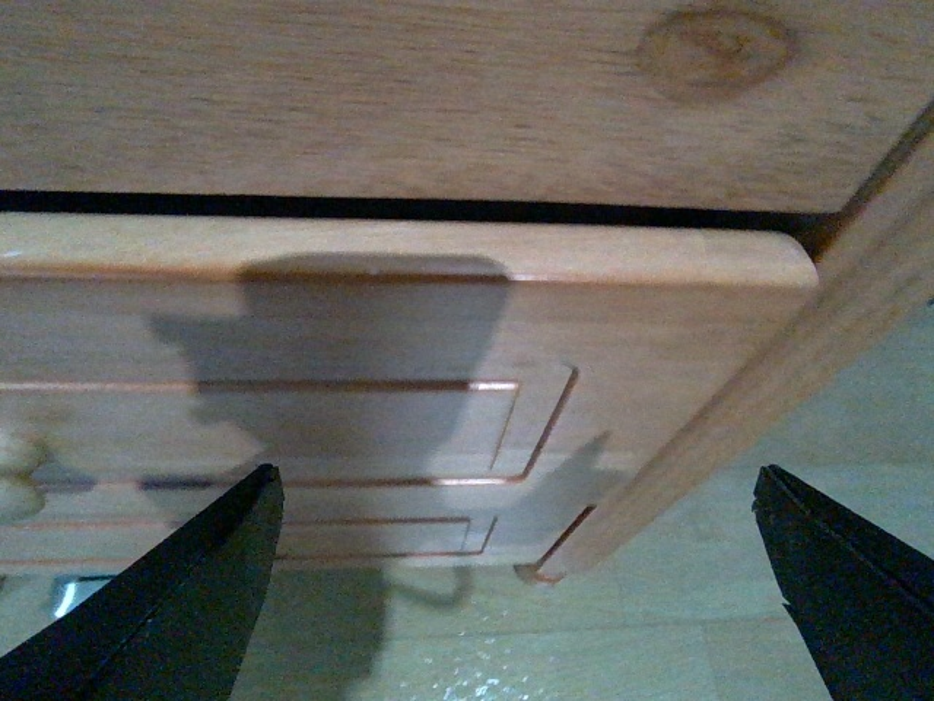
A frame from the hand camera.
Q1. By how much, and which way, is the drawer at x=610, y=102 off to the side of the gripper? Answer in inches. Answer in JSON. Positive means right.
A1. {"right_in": 0.5}

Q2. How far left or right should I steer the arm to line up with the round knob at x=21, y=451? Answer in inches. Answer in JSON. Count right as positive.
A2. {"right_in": -4.9}

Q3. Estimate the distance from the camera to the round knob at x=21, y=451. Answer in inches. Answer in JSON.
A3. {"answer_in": 5.9}

